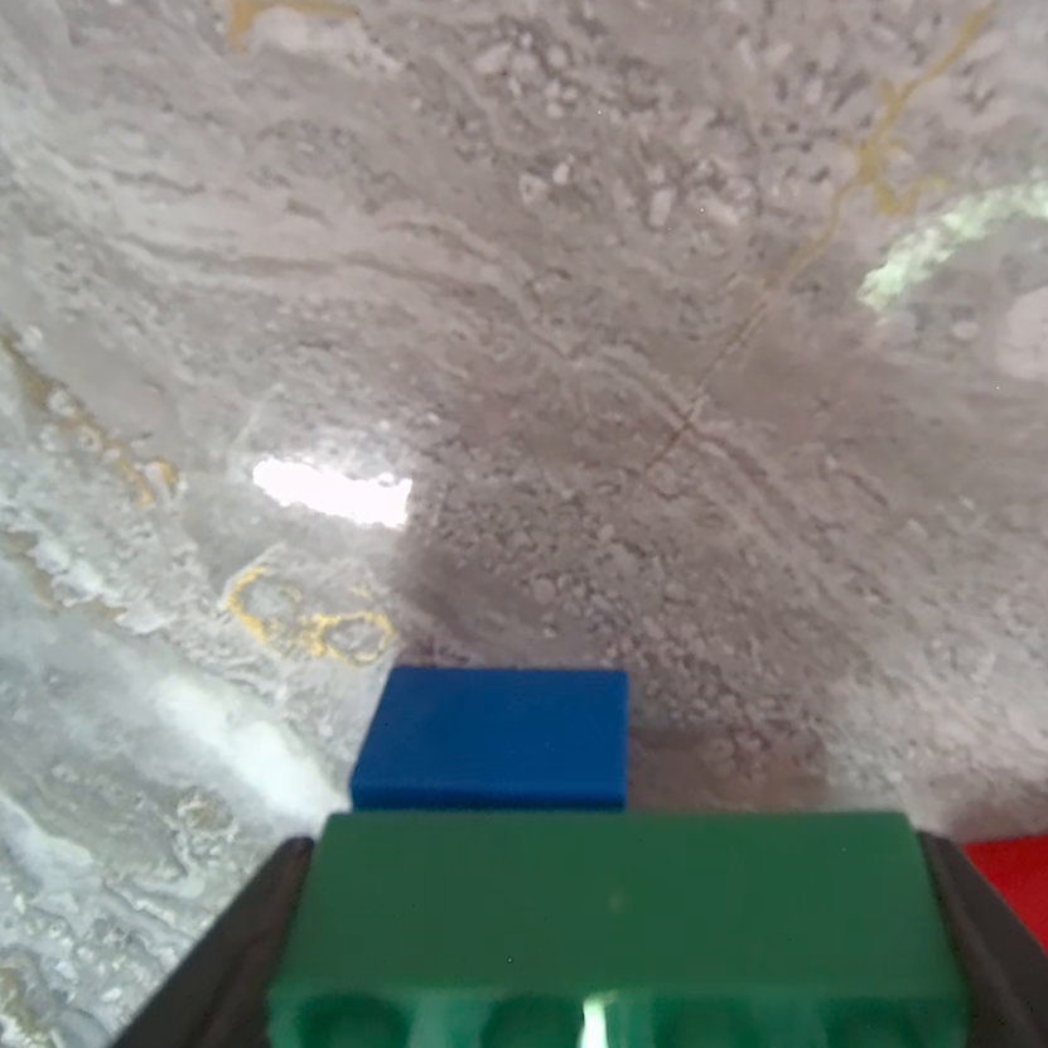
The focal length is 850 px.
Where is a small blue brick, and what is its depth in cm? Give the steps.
Location: (483, 738)
Edge pixels: (365, 739), (627, 739)
Size in pixels = 627 - 365 = 262 px
Real size ≈ 3.1 cm
Distance = focal length · real size / size in pixels = 850 · 3.1 / 262 = 10.1 cm
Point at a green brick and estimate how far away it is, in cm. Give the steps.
Location: (568, 995)
Edge pixels: (270, 994), (965, 994)
Size in pixels = 965 - 270 = 695 px
Real size ≈ 6.1 cm
Distance = focal length · real size / size in pixels = 850 · 6.1 / 695 = 7.5 cm
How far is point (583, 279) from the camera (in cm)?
9.4
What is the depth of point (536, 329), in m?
0.10
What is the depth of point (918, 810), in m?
0.12
